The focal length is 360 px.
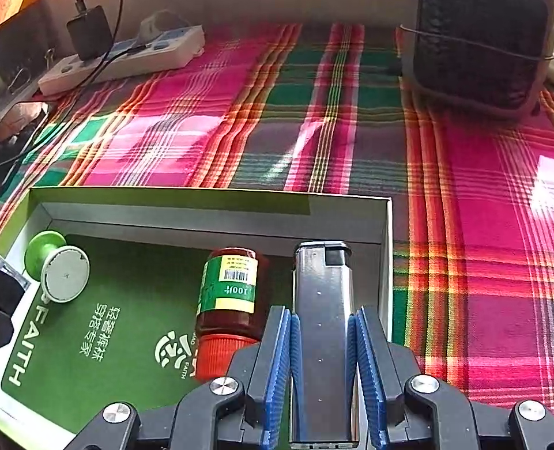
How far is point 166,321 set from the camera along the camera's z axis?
0.565 ft

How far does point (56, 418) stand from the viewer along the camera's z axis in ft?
0.468

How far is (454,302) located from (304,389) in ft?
0.312

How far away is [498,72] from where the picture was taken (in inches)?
8.07

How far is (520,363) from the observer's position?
12.8 centimetres

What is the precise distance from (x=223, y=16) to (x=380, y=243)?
41.6 cm

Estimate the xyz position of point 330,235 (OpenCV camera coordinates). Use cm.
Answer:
(2.7, 0.6, 17.9)

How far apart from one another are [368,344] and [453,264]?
0.100 metres

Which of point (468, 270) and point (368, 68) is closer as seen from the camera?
point (468, 270)

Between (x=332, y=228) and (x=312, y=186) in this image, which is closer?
(x=332, y=228)

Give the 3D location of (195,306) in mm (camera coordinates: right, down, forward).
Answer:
(-42, 41, 175)

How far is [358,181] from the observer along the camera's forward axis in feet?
0.708

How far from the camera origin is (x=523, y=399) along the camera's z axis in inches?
4.62

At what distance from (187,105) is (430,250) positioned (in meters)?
0.243

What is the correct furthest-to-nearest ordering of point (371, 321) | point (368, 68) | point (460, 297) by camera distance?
point (368, 68) > point (460, 297) > point (371, 321)

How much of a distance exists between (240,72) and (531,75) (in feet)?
0.873

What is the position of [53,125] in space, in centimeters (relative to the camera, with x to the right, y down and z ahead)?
(-26.8, -11.6, 34.8)

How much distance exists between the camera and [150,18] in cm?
38.3

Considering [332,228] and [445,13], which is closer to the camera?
[332,228]

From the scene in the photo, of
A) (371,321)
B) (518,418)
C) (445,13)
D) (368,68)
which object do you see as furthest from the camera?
(368,68)

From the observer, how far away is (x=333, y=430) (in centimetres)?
9.6

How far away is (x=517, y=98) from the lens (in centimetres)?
21.1

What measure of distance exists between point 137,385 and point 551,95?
0.415 meters
